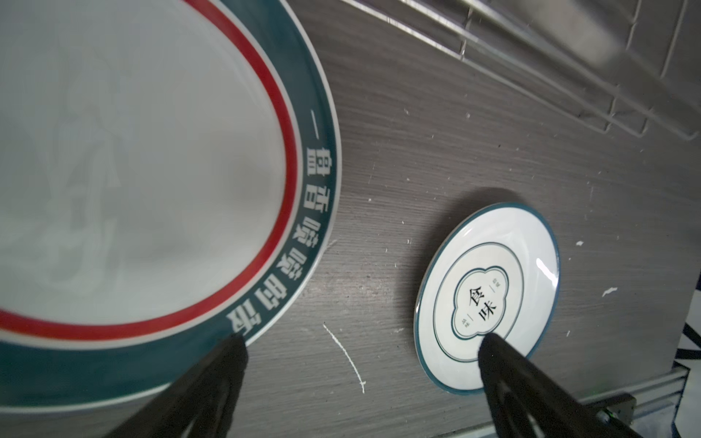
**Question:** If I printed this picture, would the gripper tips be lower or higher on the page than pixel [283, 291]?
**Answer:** In the picture, the gripper tips appear lower than pixel [283, 291].

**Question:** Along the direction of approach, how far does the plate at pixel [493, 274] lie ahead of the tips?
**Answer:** 13.1 cm in the pointing direction.

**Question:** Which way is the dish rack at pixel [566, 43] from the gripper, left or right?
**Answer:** Right for the dish rack at pixel [566, 43].

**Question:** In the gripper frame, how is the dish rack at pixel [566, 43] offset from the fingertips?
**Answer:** It's 20.7 cm to the right, 11.7 cm up and 22.0 cm forward in the gripper's frame.

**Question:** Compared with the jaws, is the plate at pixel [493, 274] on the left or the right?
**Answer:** I'm going with right.

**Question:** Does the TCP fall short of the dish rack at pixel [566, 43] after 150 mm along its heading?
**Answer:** yes

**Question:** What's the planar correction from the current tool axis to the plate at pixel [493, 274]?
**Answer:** The alignment correction needed for the plate at pixel [493, 274] in the tool frame is 13.7 cm to the right and 7.8 cm down.

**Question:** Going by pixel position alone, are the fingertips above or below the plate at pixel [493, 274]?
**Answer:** The fingertips appear below the plate at pixel [493, 274] in the photo.

